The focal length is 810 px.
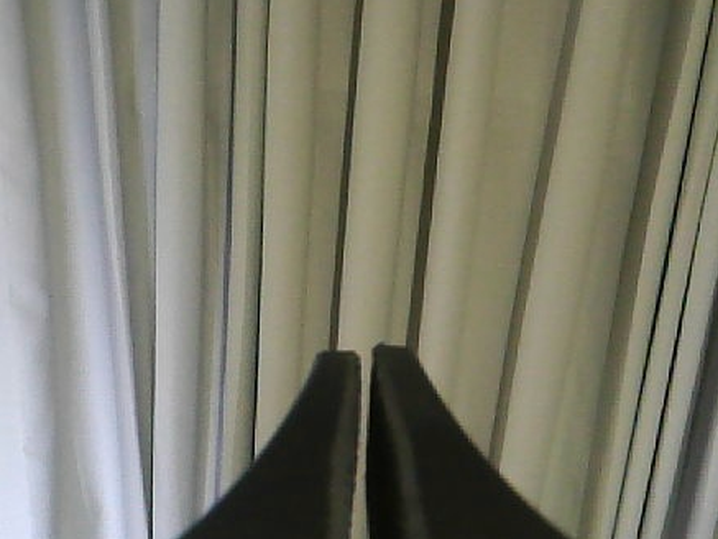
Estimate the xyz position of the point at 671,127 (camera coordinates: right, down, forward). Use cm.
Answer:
(38.3, -17.5, 99.1)

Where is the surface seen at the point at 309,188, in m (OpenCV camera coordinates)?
(-0.065, -0.108, 1.075)

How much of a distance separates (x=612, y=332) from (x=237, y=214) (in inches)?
21.82

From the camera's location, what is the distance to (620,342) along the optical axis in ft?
3.800

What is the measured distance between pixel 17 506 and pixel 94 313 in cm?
24.4

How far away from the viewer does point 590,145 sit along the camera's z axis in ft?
3.438

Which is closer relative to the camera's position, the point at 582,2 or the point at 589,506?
the point at 582,2

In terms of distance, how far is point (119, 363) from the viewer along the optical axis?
109.2cm

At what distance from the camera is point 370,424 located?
103 millimetres

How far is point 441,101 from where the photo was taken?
1.009 m

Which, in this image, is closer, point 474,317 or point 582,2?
point 582,2

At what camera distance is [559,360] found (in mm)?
1175

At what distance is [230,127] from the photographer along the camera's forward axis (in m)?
1.008

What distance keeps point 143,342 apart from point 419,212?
1.339 feet

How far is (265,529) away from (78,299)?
1.025 m

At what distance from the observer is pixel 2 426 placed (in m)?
0.997

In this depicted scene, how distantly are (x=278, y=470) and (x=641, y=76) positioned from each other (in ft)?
3.320

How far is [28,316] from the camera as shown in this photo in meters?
0.965

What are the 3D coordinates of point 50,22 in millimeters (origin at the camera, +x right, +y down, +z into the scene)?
(-351, -282, 918)

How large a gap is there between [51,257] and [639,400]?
2.685ft

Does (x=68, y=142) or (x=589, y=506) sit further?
(x=589, y=506)
